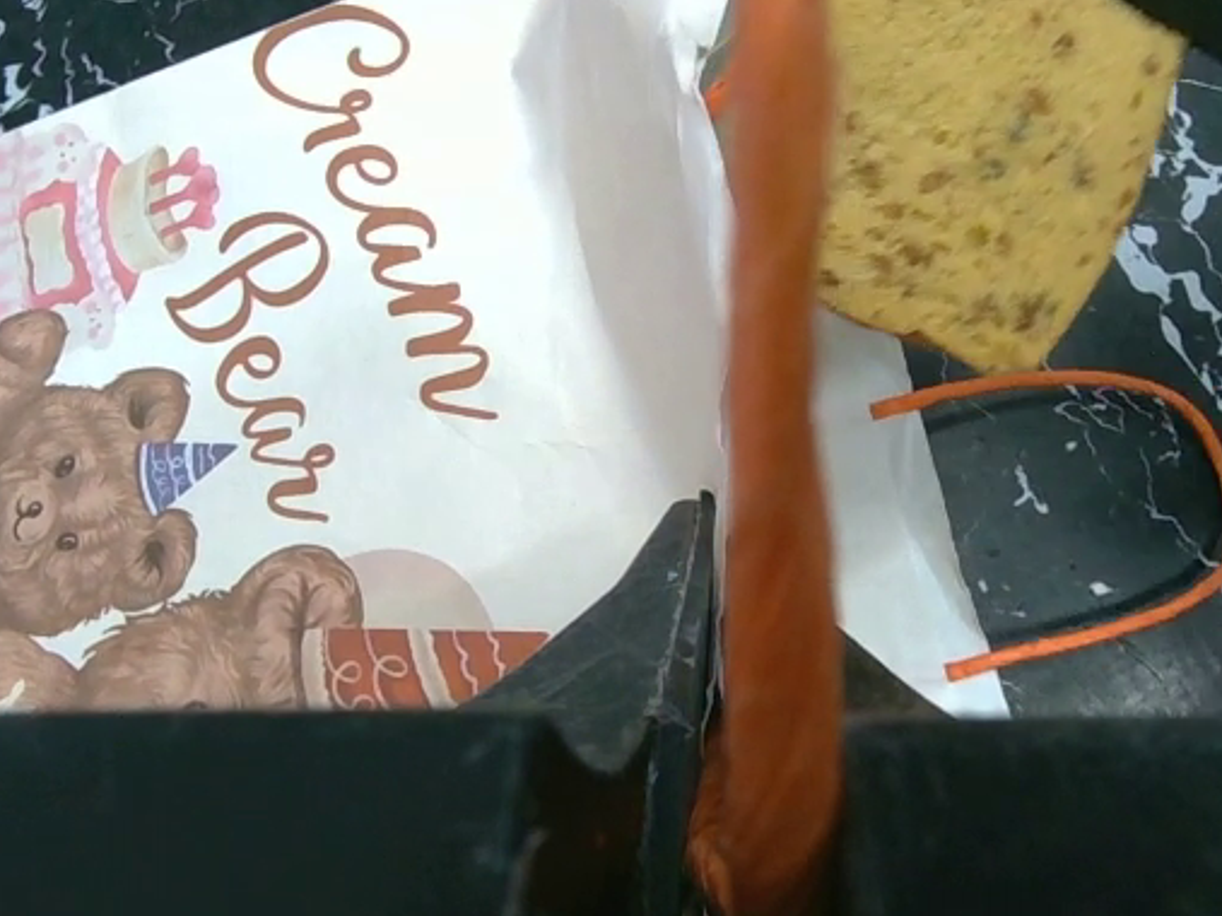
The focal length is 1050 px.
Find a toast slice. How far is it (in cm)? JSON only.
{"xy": [982, 102], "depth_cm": 19.1}
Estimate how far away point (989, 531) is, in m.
0.308
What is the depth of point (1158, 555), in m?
0.306
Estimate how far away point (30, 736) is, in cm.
3.5
